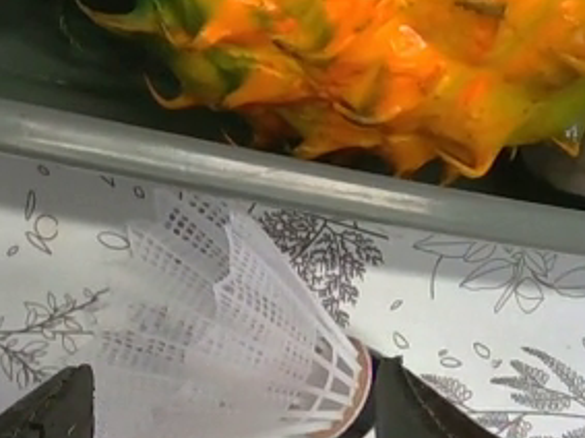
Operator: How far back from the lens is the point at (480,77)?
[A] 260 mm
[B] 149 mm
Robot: B
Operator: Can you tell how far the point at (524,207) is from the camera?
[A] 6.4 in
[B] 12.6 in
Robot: A
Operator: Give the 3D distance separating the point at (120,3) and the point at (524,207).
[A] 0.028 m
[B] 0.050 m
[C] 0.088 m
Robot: C
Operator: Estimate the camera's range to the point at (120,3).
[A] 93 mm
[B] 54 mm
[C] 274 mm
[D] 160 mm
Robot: D
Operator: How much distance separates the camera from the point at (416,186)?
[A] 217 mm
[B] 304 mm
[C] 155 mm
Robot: C
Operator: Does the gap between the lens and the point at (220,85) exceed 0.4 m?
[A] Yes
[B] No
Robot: B
